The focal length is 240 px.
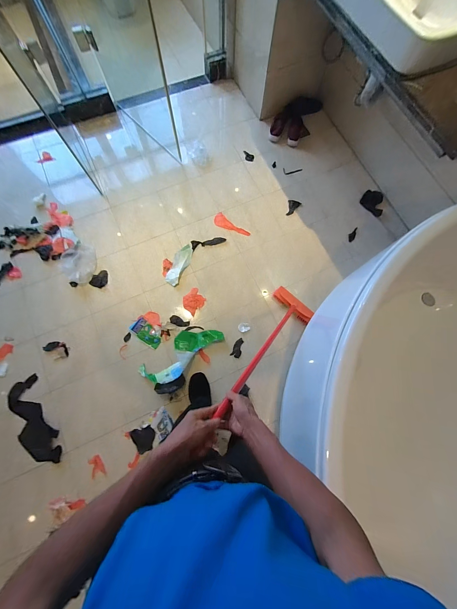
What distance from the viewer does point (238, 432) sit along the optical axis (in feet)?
1.68

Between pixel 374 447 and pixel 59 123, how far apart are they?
2461 mm

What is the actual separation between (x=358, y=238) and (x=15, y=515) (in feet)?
6.71

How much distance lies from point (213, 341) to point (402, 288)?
99.8cm

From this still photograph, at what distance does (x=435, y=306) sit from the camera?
1162mm

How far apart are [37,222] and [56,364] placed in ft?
2.55

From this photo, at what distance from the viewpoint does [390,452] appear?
3.890ft

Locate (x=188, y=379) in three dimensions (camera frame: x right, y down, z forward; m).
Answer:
(-0.195, 0.367, 1.182)

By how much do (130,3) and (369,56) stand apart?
1.27 m

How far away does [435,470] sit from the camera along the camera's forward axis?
1052mm

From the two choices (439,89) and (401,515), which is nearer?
(439,89)

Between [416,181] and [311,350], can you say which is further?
[416,181]

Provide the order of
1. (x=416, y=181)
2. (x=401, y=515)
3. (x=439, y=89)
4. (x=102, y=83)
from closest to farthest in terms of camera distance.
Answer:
1. (x=439, y=89)
2. (x=401, y=515)
3. (x=416, y=181)
4. (x=102, y=83)

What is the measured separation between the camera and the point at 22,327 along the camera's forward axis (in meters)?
1.21

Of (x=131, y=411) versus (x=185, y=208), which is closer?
(x=131, y=411)

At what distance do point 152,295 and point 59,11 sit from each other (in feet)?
5.93

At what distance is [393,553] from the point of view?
1042mm

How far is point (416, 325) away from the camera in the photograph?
4.047 feet

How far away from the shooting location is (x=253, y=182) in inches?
56.44

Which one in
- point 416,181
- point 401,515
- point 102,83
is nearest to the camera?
point 401,515

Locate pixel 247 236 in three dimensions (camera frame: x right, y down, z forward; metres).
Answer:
(0.108, -0.393, 1.378)

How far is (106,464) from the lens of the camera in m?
1.07

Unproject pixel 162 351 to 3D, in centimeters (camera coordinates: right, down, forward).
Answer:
(-33.8, 24.2, 122.2)
